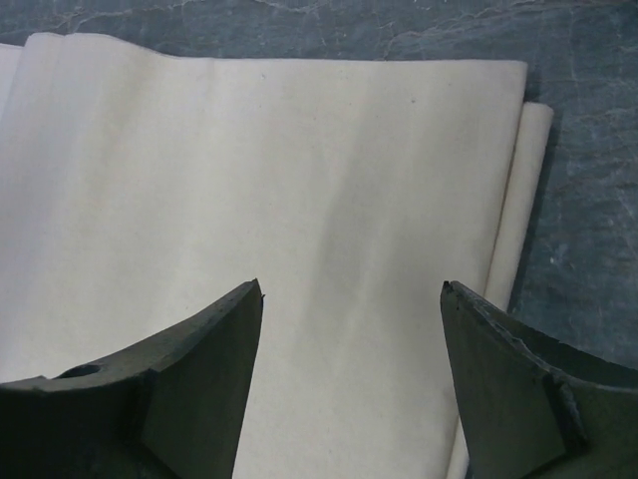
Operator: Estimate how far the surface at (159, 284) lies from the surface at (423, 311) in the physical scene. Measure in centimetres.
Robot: ~15.8 centimetres
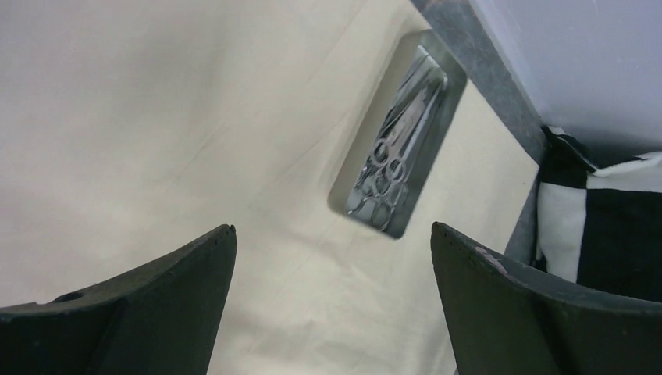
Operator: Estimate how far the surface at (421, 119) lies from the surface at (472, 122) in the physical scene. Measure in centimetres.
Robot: ~10.8 centimetres
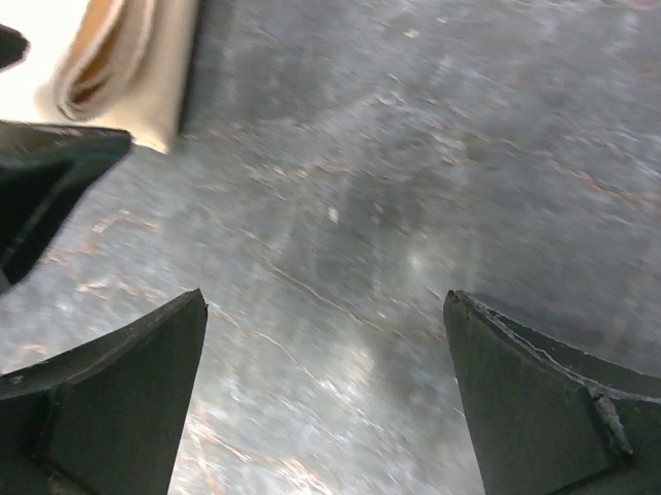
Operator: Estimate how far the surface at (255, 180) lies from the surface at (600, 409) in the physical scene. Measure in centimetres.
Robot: ~16.8 centimetres
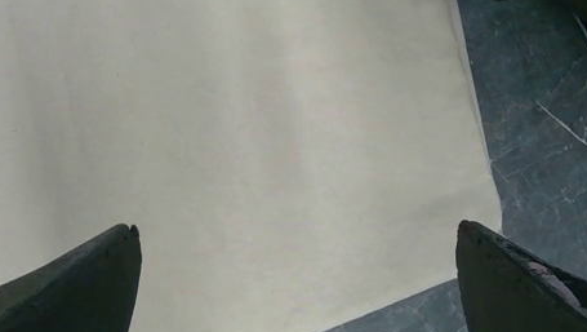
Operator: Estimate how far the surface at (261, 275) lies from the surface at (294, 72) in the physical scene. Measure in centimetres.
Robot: ~13.5 centimetres
